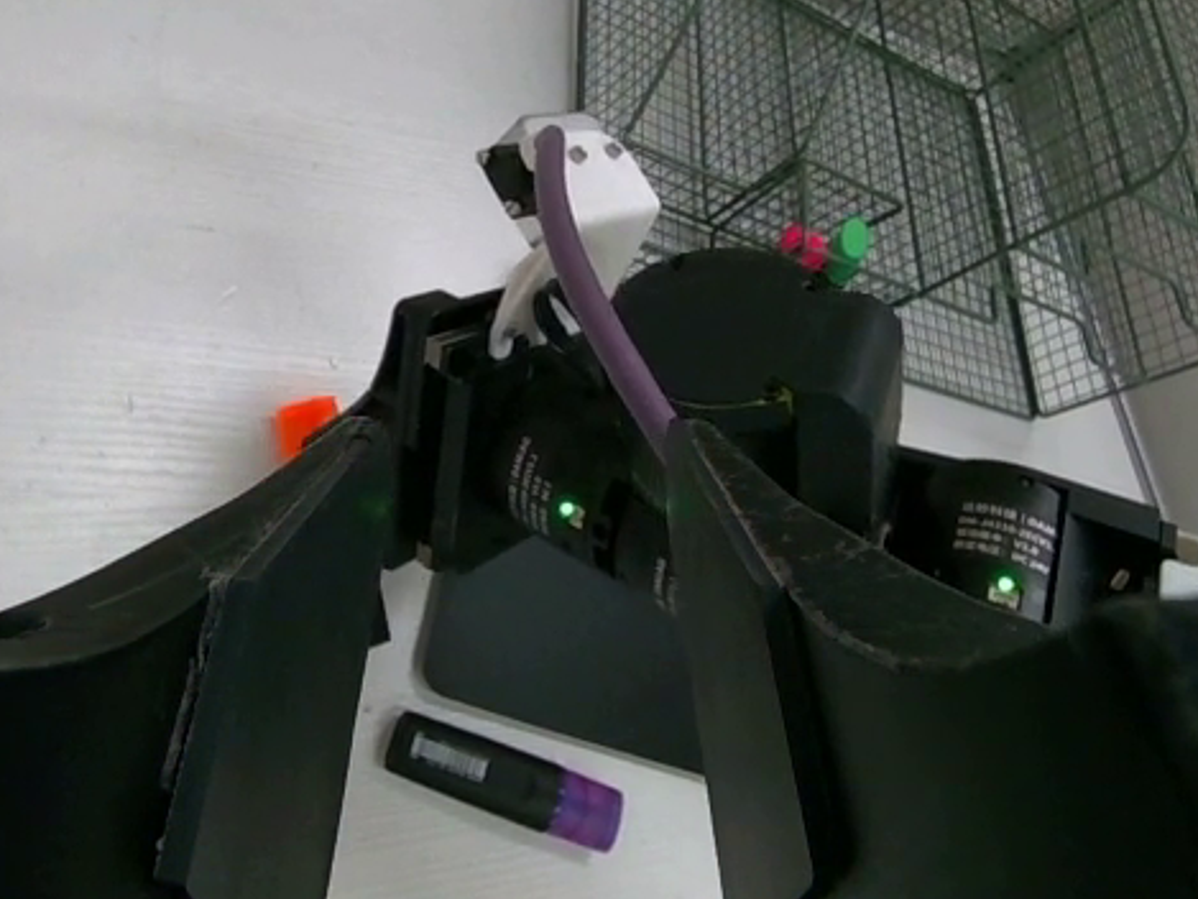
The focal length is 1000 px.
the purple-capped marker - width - 2.6 centimeters
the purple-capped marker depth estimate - 39.6 centimeters
